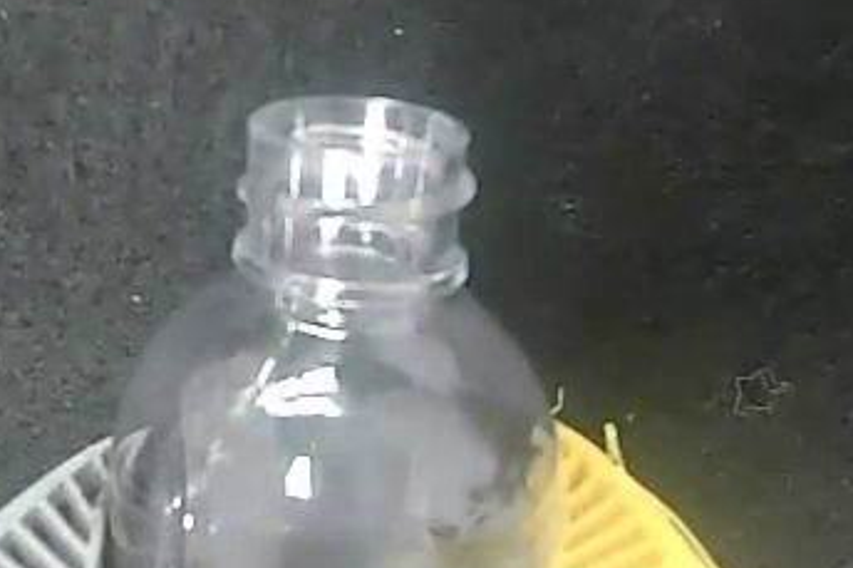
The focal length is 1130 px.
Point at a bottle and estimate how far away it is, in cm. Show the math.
Position in the image: (335, 514)
Edge pixels: (110, 504), (556, 504)
Apparent span = 556 - 110 = 446 px
Physical span ~ 4.3 cm
Distance = focal length * physical span / apparent span = 1130 * 4.3 / 446 = 10.9 cm
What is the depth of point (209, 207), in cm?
13.4
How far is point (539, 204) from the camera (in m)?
0.13
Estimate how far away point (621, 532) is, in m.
0.11
